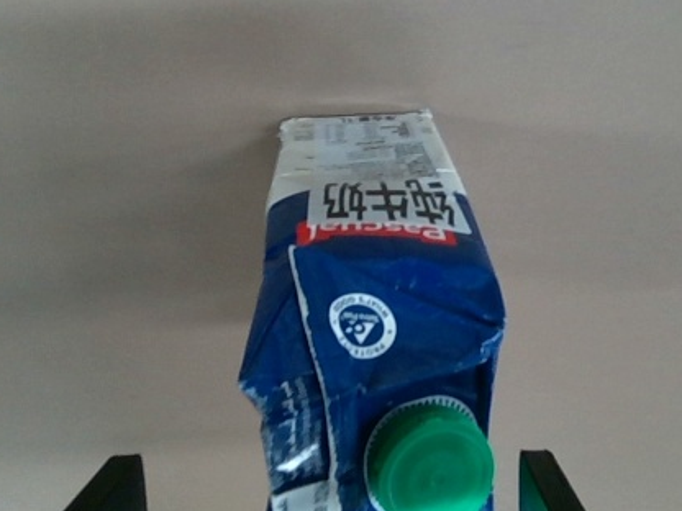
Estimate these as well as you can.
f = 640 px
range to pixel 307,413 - 144 millimeters
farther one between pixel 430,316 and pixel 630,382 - pixel 630,382
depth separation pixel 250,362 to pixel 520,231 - 197 millimeters
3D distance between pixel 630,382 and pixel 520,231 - 135 millimeters
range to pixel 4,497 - 427 millimeters
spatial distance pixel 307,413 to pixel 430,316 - 39 millimeters
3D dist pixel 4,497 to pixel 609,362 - 397 millimeters
